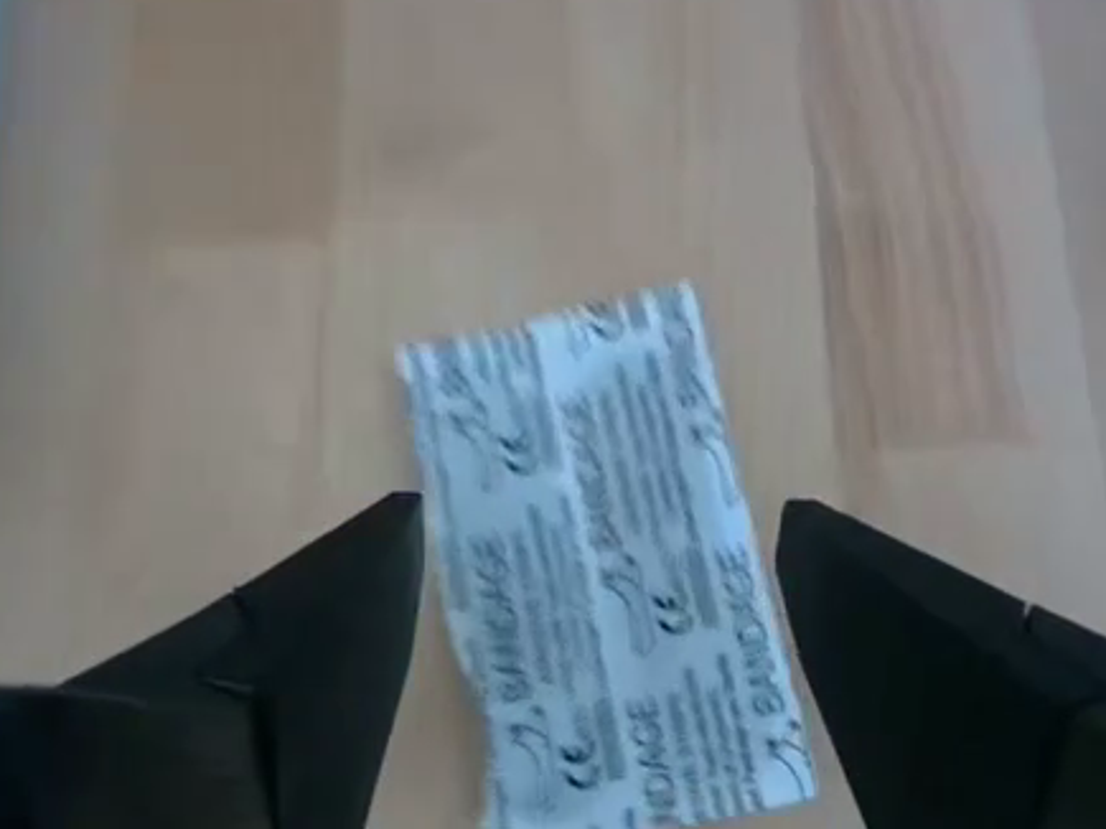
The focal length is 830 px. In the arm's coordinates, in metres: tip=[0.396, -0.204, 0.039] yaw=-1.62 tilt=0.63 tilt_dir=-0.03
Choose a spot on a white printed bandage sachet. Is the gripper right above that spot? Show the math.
White printed bandage sachet: pixel (614, 631)
Spot straight below the gripper: (584, 554)
Error right in the picture ≈ 0.006 m
Error up in the picture ≈ -0.013 m
Picture right, in the arm's axes = (cos(yaw), sin(yaw)) = (cos(-1.62), sin(-1.62)) = (-0.049, -0.999)
Picture up, in the arm's axes = (-sin(yaw), cos(yaw)) = (0.999, -0.049)
Move = error right · picture right + error up · picture up = 0.006 · (-0.049, -0.999) + (-0.013) · (0.999, -0.049) = (-0.013, -0.005) m
Target = tip + move = (0.396, -0.204) + (-0.013, -0.005) = (0.383, -0.209) m
Distance to move = √((-0.013)² + (-0.005)²) = 0.014 m
Lined up (within 0.02 m)? 0.014 < 0.02, so yes
